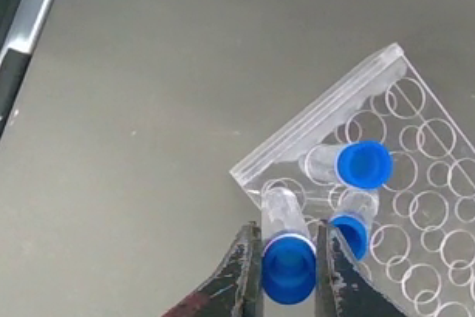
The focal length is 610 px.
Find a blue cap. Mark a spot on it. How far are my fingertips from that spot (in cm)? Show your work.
Where the fingertips would meet: at (294, 240), depth: about 14.9 cm
Blue cap: at (362, 161), depth: about 16.1 cm
Ahead = object depth - fingertip depth = 16.1 - 14.9 = 1.2 cm
Right of the fingertips: about 1.8 cm
Down from the fingertips: about -1.9 cm
Straight-line distance = sqrt(ahead^2 + right^2 + down^2) = sqrt(1.2^2 + 1.8^2 + (-1.9)^2) = 2.9 cm
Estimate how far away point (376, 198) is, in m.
0.235
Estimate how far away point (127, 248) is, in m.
0.236
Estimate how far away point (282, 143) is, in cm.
24.3
